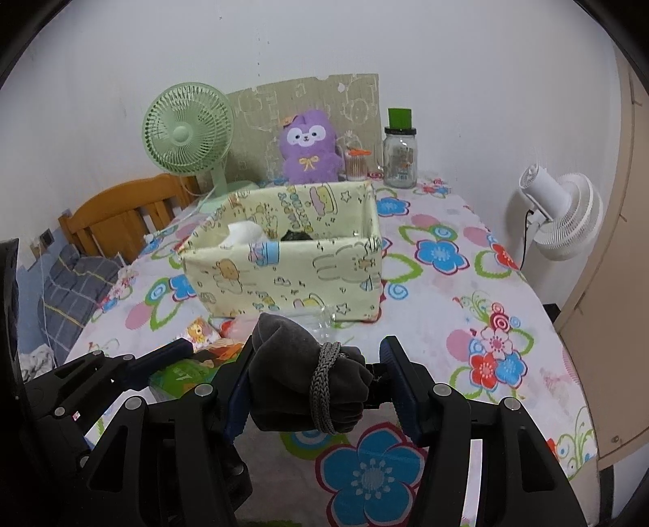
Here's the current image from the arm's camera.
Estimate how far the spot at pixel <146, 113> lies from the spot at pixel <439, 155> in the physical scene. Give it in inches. 29.0 in
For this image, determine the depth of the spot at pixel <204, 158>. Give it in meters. 0.440 m
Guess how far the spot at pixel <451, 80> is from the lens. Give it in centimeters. 43.4 cm
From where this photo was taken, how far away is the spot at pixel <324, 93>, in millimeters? 507 mm
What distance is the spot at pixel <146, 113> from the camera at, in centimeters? 34.0 cm
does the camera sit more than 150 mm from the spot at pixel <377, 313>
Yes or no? yes
